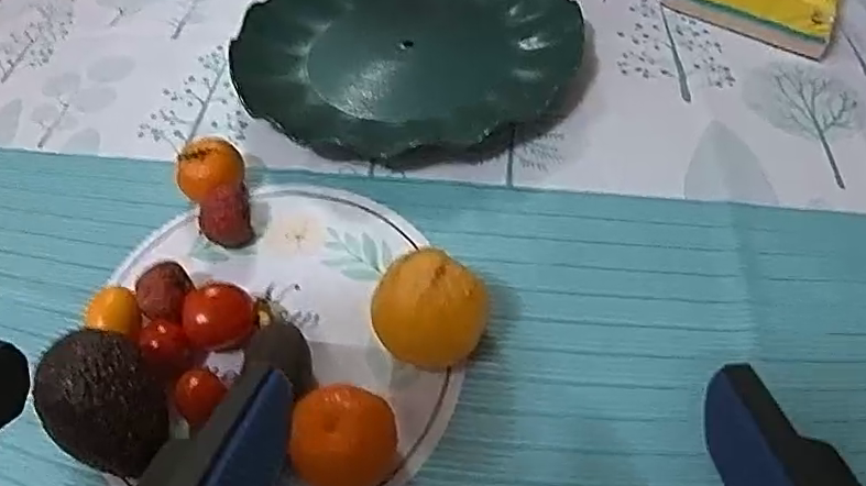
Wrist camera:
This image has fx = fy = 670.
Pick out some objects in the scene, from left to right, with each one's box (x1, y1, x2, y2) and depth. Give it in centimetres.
- dark avocado: [32, 329, 168, 478], 23.1 cm
- brown lychee: [134, 261, 195, 322], 29.7 cm
- red cherry tomato: [138, 319, 191, 375], 28.3 cm
- red cherry tomato: [173, 367, 228, 428], 26.4 cm
- red cherry tomato: [183, 281, 257, 352], 29.4 cm

